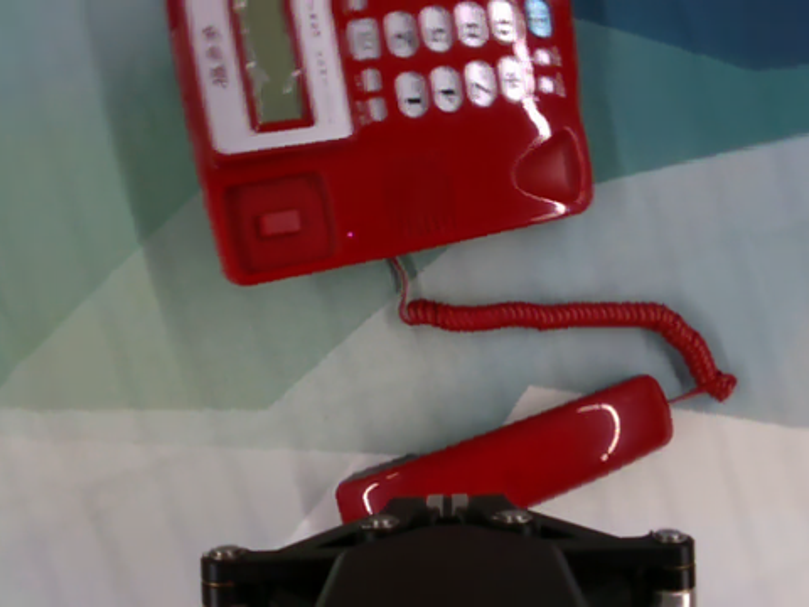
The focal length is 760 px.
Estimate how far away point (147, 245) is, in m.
0.433
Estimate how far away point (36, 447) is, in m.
0.437
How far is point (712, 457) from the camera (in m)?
0.464
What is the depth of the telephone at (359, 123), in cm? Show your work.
Actual size ≈ 20.2 cm
Edges: (193, 144), (576, 96)
Apparent size = √((576 − 193)² + (144 − 96)²) = 386 px
Distance from the camera = focal length × actual size ÷ apparent size = 760 × 20.2 ÷ 386 = 39.8 cm
